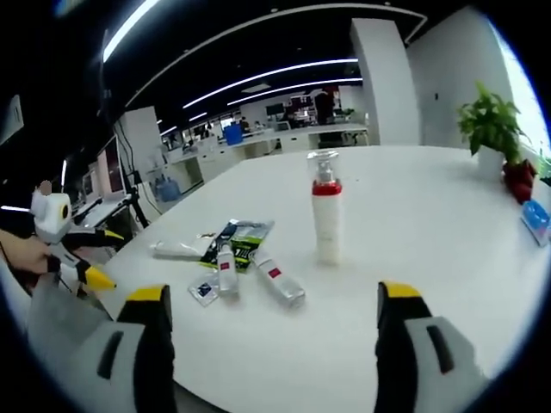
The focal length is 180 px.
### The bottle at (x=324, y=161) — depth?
20.5 centimeters

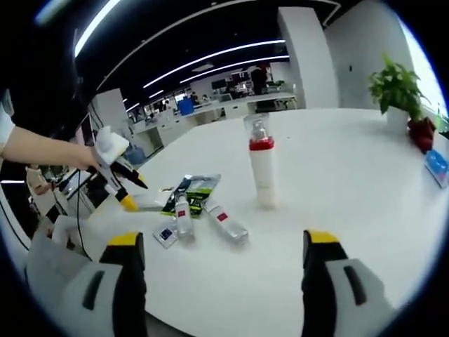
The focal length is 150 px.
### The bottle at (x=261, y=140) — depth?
20.4 centimeters

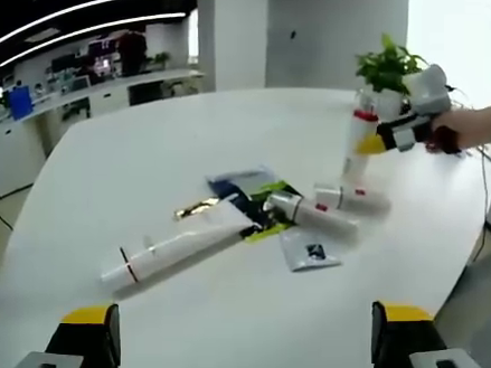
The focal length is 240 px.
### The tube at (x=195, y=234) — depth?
26.1 centimeters

